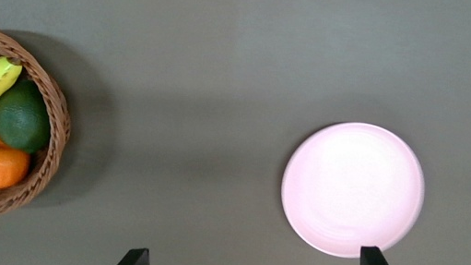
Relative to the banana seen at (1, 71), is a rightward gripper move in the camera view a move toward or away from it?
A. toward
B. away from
B
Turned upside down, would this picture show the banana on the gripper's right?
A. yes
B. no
A
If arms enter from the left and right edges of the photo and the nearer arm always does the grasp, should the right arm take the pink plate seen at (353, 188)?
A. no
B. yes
B
